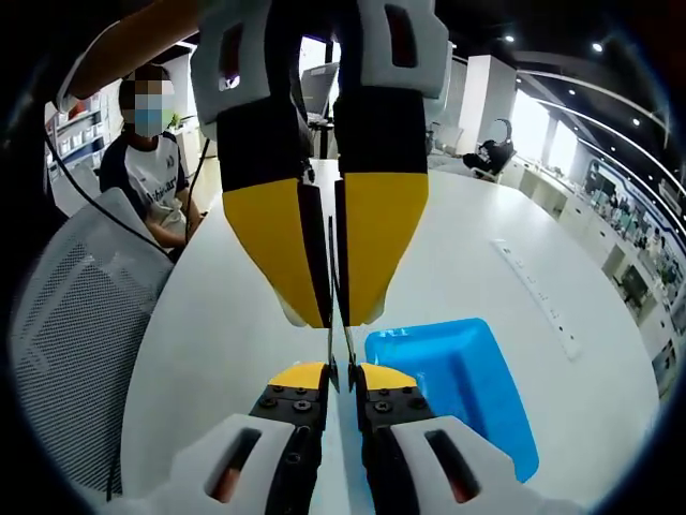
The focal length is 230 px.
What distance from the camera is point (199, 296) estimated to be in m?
0.238

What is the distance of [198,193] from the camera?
2.149 meters

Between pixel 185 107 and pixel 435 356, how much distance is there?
4960 millimetres

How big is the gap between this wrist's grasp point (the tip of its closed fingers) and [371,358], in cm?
3.4

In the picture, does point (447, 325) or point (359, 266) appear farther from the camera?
point (447, 325)

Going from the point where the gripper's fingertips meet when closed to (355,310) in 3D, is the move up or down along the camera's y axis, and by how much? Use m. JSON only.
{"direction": "up", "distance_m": 0.047}

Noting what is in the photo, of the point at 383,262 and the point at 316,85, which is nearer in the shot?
the point at 383,262

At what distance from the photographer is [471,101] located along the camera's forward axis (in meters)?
2.773

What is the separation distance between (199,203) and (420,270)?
2406mm

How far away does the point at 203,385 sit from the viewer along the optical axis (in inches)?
6.27

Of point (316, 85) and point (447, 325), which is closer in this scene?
point (447, 325)

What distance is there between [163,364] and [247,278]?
0.153m

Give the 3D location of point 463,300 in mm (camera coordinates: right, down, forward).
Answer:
(159, 51, 273)

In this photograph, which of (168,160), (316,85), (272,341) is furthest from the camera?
(316,85)

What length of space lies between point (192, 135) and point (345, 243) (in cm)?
388.3

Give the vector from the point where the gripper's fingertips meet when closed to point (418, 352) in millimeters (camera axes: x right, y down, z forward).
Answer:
(65, 23, 68)

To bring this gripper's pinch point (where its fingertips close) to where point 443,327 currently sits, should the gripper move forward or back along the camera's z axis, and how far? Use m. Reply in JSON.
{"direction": "forward", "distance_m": 0.053}

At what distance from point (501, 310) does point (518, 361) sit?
83 mm

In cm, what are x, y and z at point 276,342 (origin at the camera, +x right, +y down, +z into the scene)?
(-6.9, 8.0, 21.0)

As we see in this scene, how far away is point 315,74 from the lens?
2.150ft

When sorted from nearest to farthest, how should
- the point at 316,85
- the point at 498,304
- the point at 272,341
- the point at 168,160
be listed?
the point at 272,341 < the point at 498,304 < the point at 168,160 < the point at 316,85

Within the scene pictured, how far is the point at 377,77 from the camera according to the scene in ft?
0.135

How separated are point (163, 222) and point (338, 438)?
2.722ft

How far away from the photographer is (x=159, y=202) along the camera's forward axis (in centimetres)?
56.0

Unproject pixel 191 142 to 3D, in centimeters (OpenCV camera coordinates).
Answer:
(-232.6, -182.3, 248.8)

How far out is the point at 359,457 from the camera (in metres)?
0.132

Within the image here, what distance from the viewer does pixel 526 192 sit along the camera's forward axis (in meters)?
2.212
